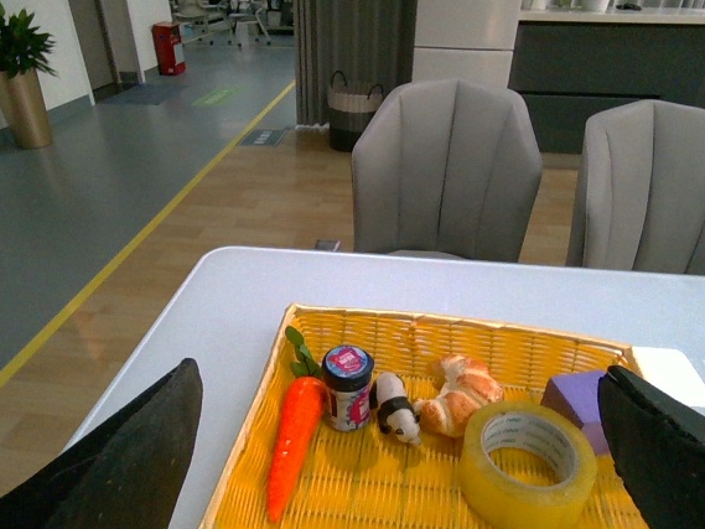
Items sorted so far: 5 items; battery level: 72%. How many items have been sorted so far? 5 items have been sorted so far.
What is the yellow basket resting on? A white table
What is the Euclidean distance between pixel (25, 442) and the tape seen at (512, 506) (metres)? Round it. 1.48
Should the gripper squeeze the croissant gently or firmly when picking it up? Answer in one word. Gently
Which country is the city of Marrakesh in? Morocco
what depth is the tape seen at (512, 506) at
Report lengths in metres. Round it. 0.39
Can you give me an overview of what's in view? A yellow woven basket holds a carrot, a small jar with a dark lid, a panda figure, a croissant, a roll of tape and a purple block. It is on a white table with grey chairs behind it. Further back there is a floor with a yellow line, a potted plant and some cabinets.
